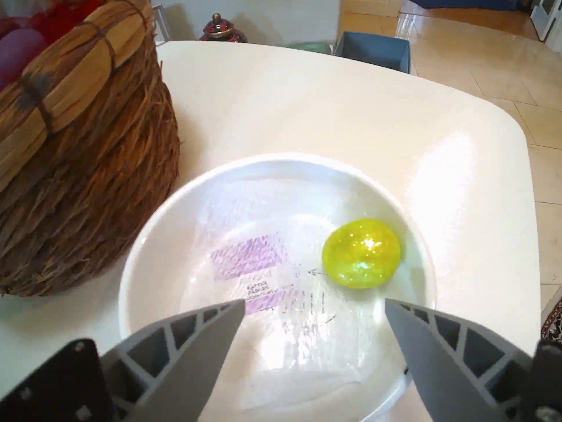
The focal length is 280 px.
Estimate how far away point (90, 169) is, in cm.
12.3
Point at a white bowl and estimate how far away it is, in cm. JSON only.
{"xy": [158, 232], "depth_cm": 13.6}
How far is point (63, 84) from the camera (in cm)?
9.0
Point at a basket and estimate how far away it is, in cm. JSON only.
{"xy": [69, 167], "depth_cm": 11.1}
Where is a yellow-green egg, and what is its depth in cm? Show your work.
Pixel: (360, 254)
Edge pixels: (322, 253), (402, 253)
Size in the image = 402 − 322 = 80 px
Actual size ≈ 4.0 cm
Distance from the camera = focal length × actual size ÷ size in the image = 280 × 4.0 ÷ 80 = 14.0 cm
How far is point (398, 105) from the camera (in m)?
0.267
